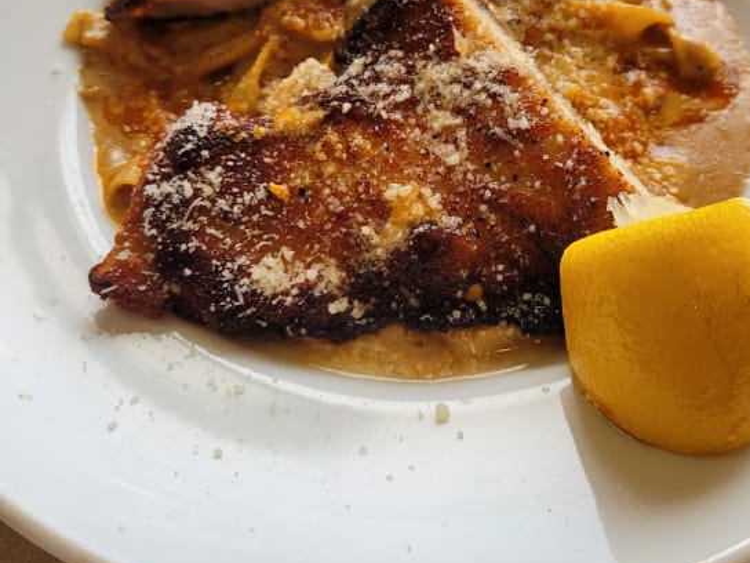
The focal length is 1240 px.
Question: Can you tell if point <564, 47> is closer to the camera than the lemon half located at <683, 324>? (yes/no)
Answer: no

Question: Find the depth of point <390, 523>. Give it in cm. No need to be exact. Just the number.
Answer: 28

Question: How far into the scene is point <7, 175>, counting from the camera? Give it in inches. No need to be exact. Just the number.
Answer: 13

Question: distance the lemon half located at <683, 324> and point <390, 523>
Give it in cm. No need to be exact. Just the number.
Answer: 8

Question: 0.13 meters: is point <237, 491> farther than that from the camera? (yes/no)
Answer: yes

